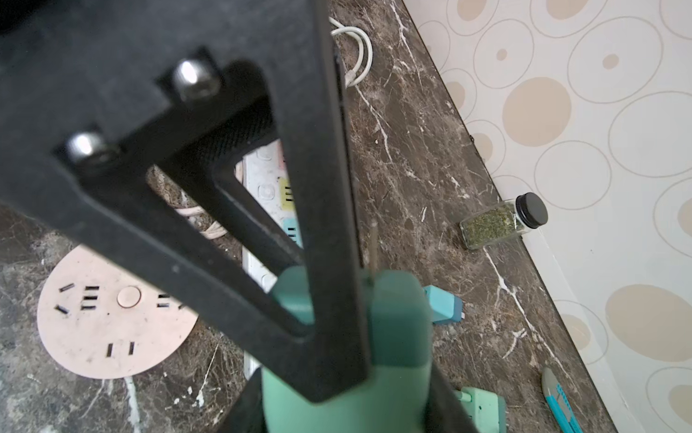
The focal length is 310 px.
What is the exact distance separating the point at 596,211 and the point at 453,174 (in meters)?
0.220

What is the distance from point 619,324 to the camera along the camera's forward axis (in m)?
0.493

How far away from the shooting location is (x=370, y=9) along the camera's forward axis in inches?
21.98

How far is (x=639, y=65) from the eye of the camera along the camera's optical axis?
40.7 centimetres

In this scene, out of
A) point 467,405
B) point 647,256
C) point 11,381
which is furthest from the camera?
point 647,256

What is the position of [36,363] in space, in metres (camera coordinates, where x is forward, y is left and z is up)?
(0.220, 0.215, -0.094)

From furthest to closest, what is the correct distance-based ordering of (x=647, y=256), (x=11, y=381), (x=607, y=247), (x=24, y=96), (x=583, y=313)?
(x=583, y=313) > (x=607, y=247) > (x=647, y=256) > (x=11, y=381) > (x=24, y=96)

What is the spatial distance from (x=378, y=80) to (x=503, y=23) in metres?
0.238

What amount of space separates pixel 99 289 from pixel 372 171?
12.27 inches

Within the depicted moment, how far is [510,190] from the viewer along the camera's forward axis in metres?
0.576

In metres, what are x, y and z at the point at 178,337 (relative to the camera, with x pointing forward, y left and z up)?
(0.239, 0.126, -0.085)

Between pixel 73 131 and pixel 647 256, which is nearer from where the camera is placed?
pixel 73 131

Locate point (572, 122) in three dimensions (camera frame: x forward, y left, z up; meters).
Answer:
(0.480, -0.351, 0.137)

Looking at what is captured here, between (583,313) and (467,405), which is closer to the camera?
(467,405)

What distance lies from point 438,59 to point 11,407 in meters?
0.719

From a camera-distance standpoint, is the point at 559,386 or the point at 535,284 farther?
the point at 535,284

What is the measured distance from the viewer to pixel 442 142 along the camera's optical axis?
52.5cm

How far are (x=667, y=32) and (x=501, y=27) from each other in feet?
0.711

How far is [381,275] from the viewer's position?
0.286 feet

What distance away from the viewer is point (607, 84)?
0.437m

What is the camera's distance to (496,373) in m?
0.413

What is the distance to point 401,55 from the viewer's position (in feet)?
1.822

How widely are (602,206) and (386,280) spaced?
546mm
